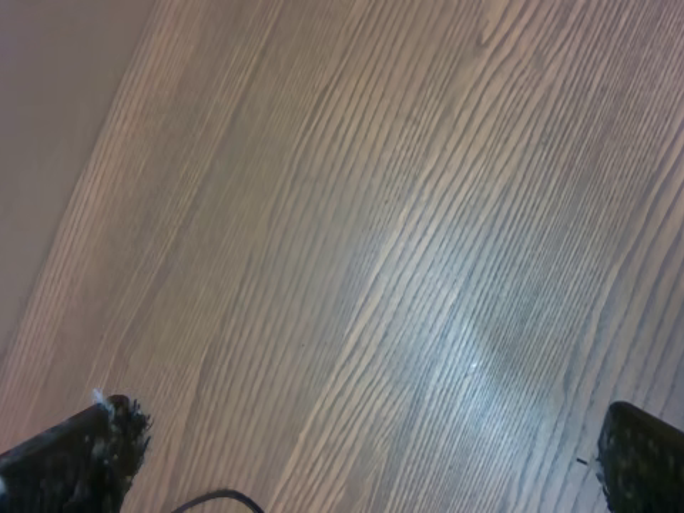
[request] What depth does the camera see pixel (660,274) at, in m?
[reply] 0.306
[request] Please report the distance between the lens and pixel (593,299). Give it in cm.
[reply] 32.2
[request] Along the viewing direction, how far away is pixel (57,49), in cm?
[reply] 48.9
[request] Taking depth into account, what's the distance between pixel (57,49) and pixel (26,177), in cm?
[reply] 13.7
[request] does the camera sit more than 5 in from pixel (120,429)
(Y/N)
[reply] N
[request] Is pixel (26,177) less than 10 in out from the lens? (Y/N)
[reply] N
